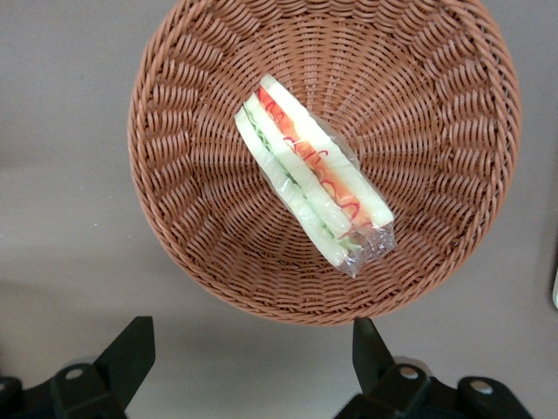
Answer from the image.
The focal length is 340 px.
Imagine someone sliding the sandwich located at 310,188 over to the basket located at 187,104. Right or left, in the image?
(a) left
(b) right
(a)

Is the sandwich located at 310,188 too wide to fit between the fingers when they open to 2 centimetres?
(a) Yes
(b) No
(a)

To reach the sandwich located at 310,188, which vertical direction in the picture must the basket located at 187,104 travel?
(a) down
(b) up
(a)

